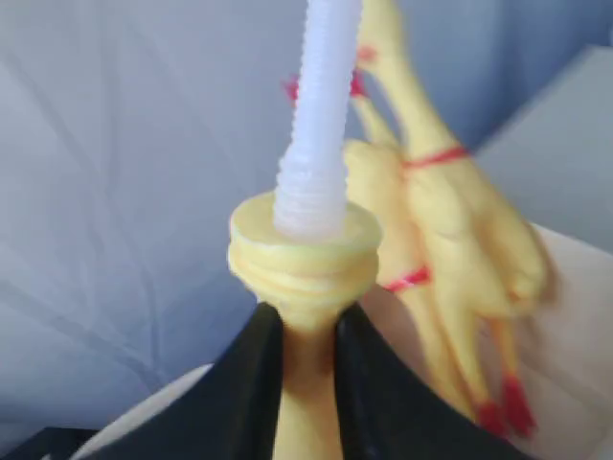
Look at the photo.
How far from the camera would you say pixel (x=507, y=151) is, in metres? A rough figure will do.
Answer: 0.65 m
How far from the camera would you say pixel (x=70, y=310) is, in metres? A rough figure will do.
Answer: 0.59 m
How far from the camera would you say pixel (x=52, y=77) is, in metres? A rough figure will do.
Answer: 0.46 m
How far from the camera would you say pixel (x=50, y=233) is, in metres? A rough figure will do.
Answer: 0.53 m
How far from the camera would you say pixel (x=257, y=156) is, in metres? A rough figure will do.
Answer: 0.63 m
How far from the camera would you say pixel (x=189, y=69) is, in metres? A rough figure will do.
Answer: 0.53 m
